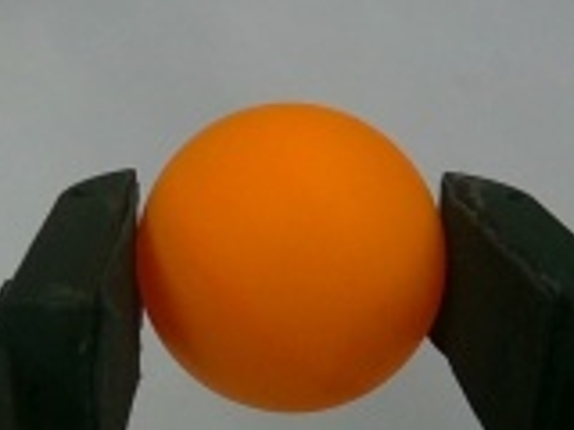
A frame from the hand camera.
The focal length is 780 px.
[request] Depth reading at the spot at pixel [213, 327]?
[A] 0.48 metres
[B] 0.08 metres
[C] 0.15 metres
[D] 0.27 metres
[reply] [B] 0.08 metres
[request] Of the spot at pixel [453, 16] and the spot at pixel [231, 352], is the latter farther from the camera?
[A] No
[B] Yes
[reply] [A] No
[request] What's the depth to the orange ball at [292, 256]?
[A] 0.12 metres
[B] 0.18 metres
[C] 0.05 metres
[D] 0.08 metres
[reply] [D] 0.08 metres
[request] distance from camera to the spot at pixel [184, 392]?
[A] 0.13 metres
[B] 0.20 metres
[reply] [B] 0.20 metres
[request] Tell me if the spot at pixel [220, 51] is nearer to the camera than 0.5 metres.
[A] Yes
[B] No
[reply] [A] Yes
